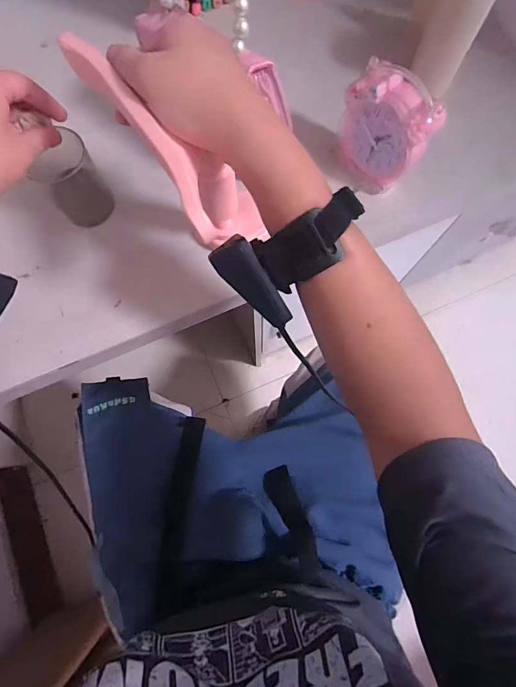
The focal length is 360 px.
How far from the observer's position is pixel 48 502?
39.85 inches

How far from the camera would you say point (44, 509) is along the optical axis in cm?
100.5

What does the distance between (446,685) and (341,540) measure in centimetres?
28.3

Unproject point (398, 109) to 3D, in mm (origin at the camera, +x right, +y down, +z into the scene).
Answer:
(135, -225, 344)

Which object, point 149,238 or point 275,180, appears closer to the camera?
point 275,180

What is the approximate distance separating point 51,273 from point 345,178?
0.365 m

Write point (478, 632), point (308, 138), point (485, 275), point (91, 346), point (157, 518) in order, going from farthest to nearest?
point (485, 275), point (157, 518), point (308, 138), point (91, 346), point (478, 632)

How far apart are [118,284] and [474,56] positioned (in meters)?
0.521

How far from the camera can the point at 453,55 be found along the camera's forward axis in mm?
422

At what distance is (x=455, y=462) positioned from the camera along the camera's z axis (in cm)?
22.3

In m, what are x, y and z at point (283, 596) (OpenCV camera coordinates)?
(0.026, 0.258, 0.372)

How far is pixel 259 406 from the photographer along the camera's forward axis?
112.0 cm

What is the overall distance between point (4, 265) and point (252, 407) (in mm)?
815

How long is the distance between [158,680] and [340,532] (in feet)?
0.917

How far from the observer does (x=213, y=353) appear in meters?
1.064

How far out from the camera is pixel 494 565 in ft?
0.635

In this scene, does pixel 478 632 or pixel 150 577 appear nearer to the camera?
pixel 478 632

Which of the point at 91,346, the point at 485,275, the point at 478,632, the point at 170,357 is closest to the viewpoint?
the point at 478,632

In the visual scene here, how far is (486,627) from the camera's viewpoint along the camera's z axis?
0.640ft

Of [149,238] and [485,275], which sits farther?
[485,275]

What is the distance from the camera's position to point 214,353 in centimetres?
106.5

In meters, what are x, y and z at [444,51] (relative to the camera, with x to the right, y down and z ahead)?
(0.218, -0.342, 0.419)

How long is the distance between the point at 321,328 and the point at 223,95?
155 millimetres
